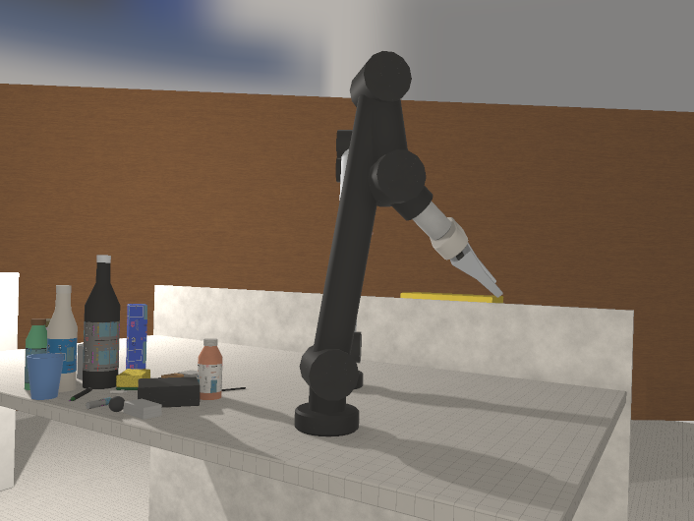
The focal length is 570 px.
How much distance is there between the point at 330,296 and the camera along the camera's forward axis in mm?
987

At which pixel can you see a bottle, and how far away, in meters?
(101, 331), 1.263 meters

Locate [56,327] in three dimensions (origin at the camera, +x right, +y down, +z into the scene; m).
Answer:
(-0.630, 0.146, 1.222)

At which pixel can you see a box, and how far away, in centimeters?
(170, 391), 111.9 centimeters

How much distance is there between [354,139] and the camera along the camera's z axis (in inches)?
39.82

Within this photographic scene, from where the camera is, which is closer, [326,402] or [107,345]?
[326,402]

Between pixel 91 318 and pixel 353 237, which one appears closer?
pixel 353 237

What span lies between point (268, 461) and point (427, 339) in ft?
3.022

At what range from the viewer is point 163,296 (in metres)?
2.257

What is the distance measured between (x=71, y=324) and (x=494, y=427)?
91.6 centimetres

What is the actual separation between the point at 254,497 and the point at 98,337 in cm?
102.1

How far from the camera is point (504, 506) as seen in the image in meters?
0.686

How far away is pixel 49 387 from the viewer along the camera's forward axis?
3.783 feet

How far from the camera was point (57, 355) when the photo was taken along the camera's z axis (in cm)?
120.3

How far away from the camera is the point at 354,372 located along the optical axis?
0.970 metres

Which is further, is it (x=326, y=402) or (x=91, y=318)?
(x=91, y=318)

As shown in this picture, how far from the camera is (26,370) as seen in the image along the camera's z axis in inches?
48.62

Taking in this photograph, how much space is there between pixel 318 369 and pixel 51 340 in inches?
25.64

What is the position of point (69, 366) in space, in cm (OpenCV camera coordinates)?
(-60.9, 23.1, 123.4)
